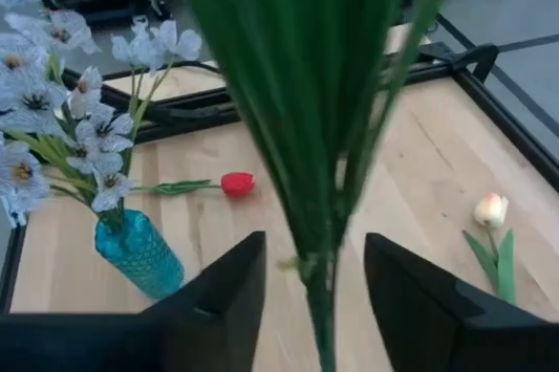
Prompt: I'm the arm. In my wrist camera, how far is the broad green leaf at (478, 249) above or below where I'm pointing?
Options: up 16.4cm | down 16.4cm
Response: down 16.4cm

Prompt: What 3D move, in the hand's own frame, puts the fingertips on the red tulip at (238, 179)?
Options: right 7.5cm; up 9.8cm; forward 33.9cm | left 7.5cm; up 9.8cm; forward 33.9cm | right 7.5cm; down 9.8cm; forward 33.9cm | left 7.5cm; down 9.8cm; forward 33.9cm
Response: left 7.5cm; down 9.8cm; forward 33.9cm

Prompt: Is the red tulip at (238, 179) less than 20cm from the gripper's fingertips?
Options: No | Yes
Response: No

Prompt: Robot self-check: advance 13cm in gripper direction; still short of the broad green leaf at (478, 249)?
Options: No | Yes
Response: Yes

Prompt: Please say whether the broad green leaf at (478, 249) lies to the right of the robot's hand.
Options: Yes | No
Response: Yes

